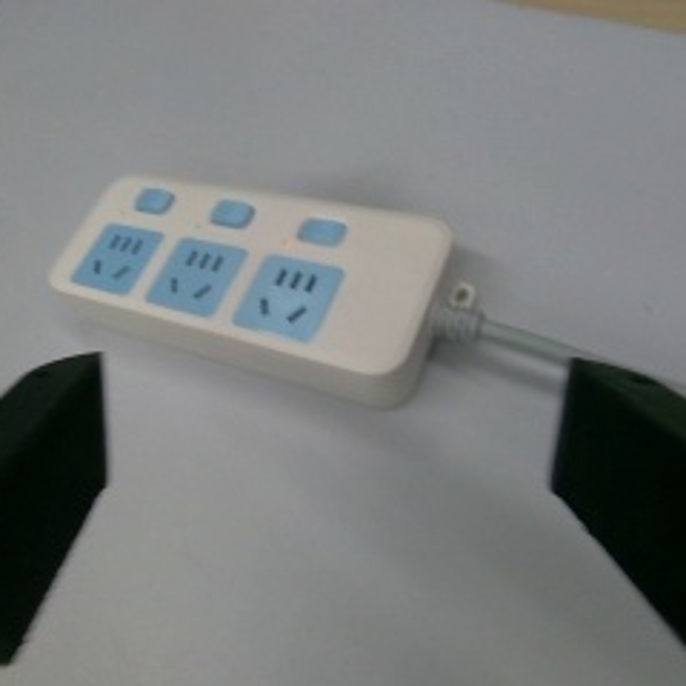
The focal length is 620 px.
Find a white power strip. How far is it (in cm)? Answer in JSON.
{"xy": [284, 284], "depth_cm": 23.5}
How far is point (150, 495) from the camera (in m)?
0.240
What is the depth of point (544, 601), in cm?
18.3
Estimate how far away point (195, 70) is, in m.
0.375
